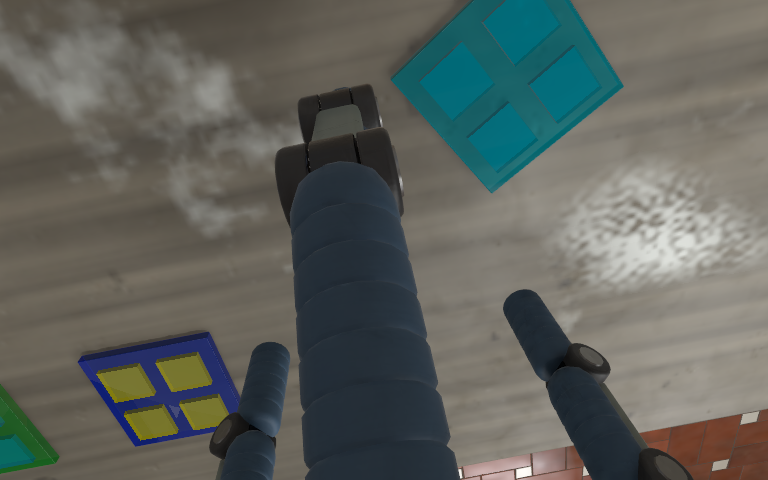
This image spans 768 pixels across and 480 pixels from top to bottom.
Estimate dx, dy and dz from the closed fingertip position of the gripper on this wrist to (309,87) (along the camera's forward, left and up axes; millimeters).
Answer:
(18, 30, 76)

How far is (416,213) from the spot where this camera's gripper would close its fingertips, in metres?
0.059

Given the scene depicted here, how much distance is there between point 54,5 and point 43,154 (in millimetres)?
61

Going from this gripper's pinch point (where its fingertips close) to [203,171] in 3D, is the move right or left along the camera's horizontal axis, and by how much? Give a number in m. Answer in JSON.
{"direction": "left", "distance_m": 0.079}

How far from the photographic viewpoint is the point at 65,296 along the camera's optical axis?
0.766 feet

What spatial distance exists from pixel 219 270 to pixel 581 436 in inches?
6.84

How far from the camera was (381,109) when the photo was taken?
7.90 inches

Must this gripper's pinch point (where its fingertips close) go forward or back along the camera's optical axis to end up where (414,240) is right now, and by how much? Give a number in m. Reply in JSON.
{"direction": "forward", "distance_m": 0.058}

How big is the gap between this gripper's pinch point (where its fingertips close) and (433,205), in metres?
0.062

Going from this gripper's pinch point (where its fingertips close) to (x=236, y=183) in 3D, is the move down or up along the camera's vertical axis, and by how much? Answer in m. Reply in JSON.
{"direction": "up", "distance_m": 0.039}

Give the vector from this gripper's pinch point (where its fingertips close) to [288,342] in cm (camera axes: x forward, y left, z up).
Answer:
(8.3, 5.2, -4.2)

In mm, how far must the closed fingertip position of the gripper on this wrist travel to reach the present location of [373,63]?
87

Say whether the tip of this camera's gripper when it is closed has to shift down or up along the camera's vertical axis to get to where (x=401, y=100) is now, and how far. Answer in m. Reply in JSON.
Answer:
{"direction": "up", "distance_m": 0.073}

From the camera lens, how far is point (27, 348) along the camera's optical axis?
247 mm

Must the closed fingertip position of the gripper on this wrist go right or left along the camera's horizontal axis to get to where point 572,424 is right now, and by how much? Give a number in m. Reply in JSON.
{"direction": "right", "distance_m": 0.056}

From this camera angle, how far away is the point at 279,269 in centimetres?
23.5

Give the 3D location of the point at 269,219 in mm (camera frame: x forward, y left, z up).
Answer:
(222, 54, 10)

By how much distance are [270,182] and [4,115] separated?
0.107m

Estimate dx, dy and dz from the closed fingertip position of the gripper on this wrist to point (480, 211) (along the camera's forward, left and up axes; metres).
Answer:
(0.052, -0.047, 0.028)

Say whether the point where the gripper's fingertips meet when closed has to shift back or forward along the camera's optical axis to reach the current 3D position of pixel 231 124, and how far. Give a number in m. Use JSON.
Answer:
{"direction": "forward", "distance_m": 0.023}
